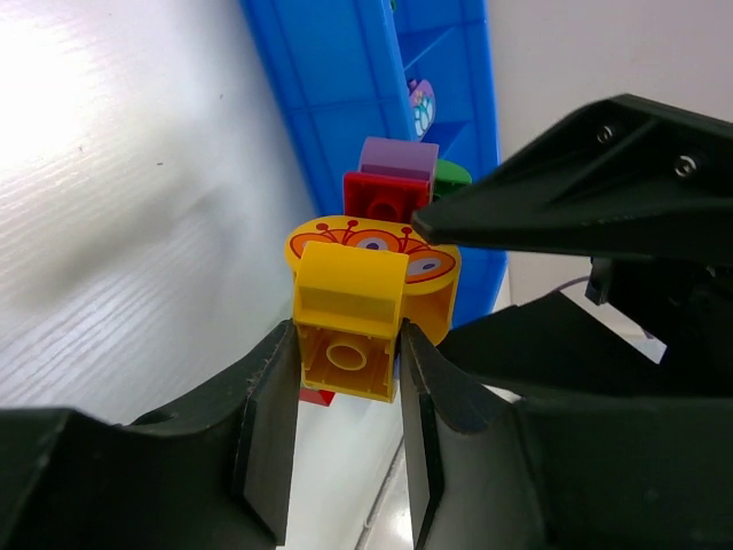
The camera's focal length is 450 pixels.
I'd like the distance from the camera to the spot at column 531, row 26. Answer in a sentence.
Relative to the camera, the spot at column 531, row 26 sits at a depth of 61 cm.
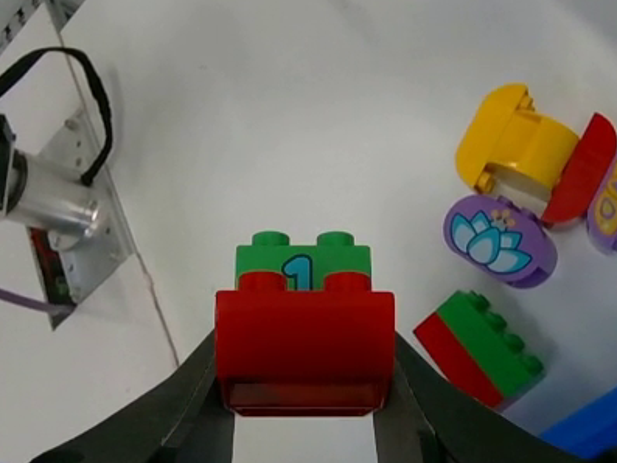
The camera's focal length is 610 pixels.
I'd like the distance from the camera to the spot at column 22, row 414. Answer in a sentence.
Relative to the camera, the spot at column 22, row 414 sits at a depth of 60 cm.
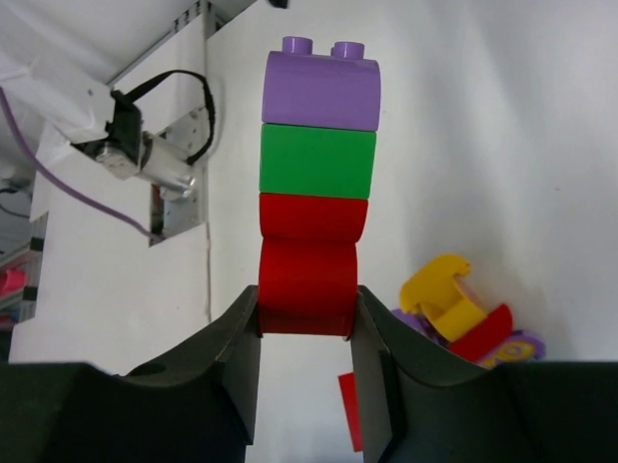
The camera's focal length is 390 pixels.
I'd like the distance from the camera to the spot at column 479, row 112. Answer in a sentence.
Relative to the camera, the spot at column 479, row 112 sits at a depth of 36 cm.
